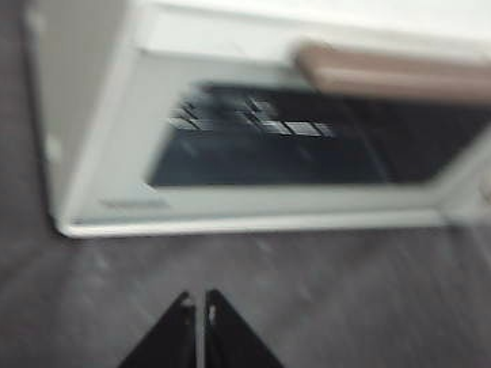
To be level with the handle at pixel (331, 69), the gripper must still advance 6 inches.
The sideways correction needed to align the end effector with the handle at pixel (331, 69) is 2 inches to the right.
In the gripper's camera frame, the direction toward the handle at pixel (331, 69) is up.
